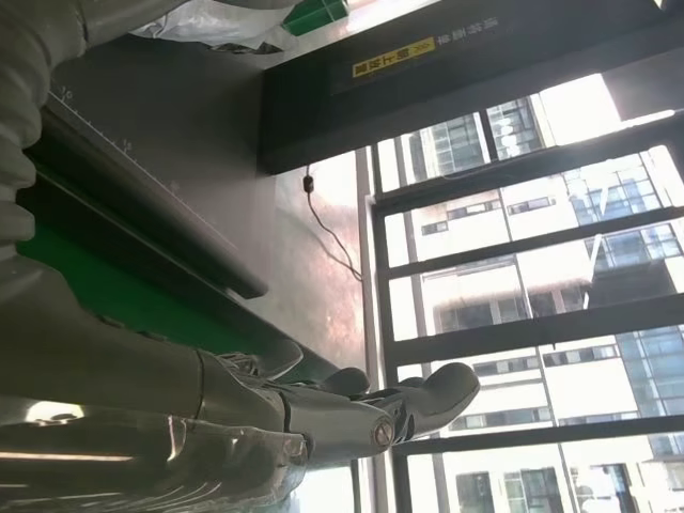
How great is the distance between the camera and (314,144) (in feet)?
1.747

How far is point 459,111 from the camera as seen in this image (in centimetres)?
51.6

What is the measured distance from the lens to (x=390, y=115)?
0.517 meters

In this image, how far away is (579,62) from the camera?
1.568 feet
